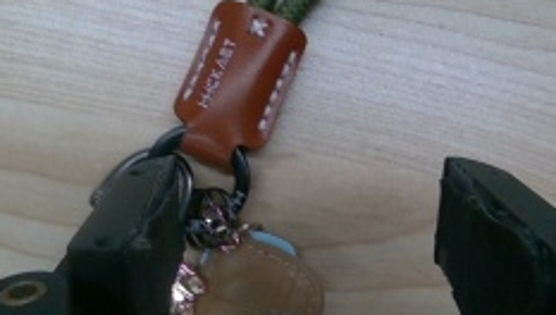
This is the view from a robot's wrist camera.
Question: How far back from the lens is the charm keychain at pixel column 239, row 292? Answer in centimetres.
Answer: 13.1 cm

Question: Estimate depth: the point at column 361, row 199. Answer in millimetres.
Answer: 139 mm

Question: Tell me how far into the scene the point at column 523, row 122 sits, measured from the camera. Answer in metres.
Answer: 0.140 m

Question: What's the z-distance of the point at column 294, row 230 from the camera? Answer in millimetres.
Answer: 139 mm

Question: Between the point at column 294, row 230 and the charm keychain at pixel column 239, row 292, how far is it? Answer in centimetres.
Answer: 2.2 cm

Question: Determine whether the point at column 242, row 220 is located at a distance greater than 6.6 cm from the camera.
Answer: Yes

